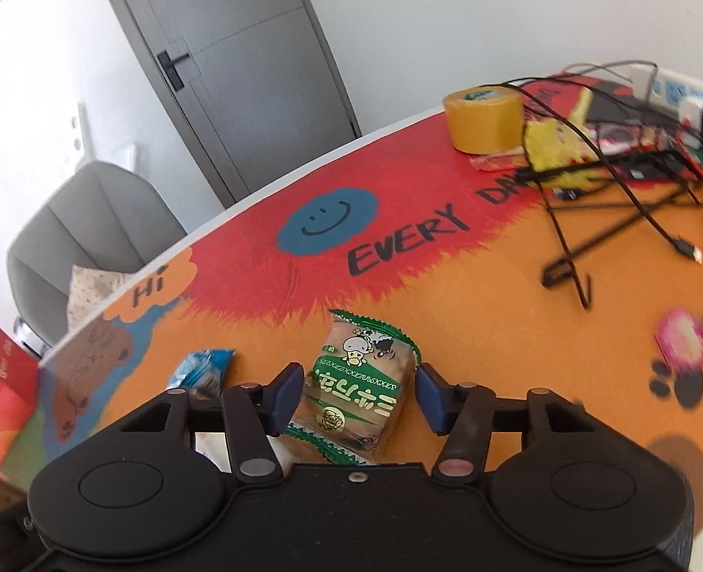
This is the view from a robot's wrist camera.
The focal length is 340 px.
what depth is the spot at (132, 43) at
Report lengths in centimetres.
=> 102 centimeters
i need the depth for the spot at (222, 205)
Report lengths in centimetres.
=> 173 centimeters
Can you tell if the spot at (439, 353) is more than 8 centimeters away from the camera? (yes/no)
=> yes
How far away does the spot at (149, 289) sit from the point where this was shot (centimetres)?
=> 33 centimeters
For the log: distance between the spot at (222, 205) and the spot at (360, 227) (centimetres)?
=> 168 centimeters
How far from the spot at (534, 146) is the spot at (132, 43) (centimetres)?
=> 176 centimeters
